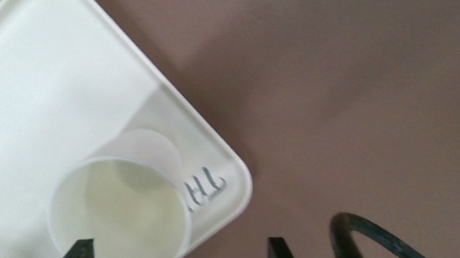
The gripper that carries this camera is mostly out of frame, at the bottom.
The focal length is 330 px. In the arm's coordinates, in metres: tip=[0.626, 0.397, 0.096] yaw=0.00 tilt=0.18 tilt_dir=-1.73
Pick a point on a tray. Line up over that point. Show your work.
Tray: pixel (33, 76)
Spot straight below the gripper: (182, 227)
Error right in the image ≈ -0.112 m
Error up in the image ≈ 0.074 m
Image right, in the arm's axes = (cos(yaw), sin(yaw)) = (cos(0.00), sin(0.00)) = (1.000, 0.000)
Image up, in the arm's axes = (-sin(yaw), cos(yaw)) = (0.000, 1.000)
Move = error right * image right + error up * image up = -0.112 * (1.000, 0.000) + 0.074 * (0.000, 1.000) = (-0.112, 0.074) m
Goal = tip + move = (0.626, 0.397) + (-0.112, 0.074) = (0.514, 0.471) m
Length of the move = sqrt((-0.112)^2 + 0.074^2) = 0.134 m
Already lined up (within 0.02 m)? 0.134 >= 0.02, so no
